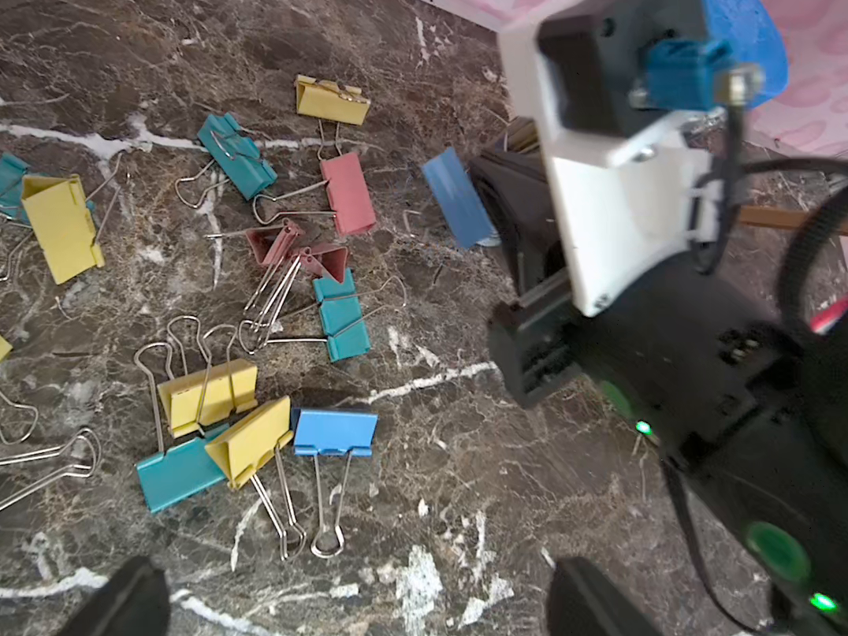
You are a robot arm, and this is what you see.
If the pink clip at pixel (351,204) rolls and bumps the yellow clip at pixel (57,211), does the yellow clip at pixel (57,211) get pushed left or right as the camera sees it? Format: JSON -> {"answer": "left"}
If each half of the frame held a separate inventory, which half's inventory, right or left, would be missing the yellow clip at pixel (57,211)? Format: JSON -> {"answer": "right"}
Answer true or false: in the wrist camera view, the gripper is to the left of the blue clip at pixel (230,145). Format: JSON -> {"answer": "false"}
